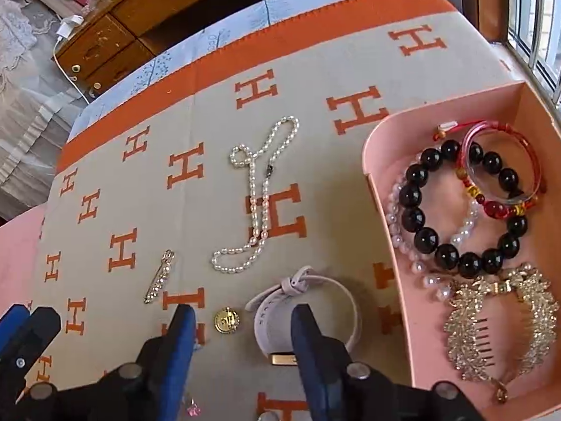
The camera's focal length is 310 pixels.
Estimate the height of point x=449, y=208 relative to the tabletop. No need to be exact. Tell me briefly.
Point x=449, y=208 is 0 centimetres above the tabletop.
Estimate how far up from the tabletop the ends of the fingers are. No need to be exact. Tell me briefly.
The tool tip's height over the tabletop is 8 centimetres.
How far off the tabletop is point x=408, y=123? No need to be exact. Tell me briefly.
Relative to the tabletop, the height of point x=408, y=123 is 4 centimetres.
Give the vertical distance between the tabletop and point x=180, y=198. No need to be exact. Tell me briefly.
Measured up from the tabletop, point x=180, y=198 is at 0 centimetres.
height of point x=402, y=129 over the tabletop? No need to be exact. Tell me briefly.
Measured up from the tabletop, point x=402, y=129 is at 4 centimetres.
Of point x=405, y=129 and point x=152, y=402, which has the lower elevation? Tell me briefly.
The one that's lower is point x=405, y=129.
